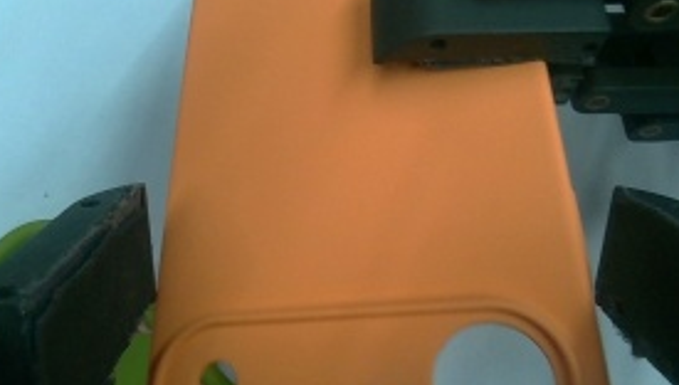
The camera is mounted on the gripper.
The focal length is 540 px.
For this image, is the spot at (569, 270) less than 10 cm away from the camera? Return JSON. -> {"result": true}
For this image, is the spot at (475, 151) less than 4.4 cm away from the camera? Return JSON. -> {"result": false}
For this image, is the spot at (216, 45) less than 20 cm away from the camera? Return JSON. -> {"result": true}
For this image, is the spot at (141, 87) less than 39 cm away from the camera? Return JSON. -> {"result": true}
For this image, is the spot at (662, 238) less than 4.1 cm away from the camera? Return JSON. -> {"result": false}
